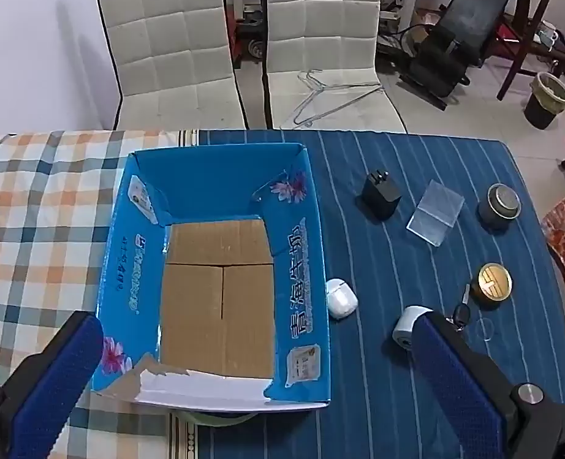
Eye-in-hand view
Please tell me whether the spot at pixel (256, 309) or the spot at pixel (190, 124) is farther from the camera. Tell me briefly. Looks like the spot at pixel (190, 124).
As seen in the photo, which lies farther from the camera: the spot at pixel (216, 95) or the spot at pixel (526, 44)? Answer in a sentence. The spot at pixel (526, 44) is further.
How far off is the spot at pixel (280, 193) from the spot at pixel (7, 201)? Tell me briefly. Straight line: 502 mm.
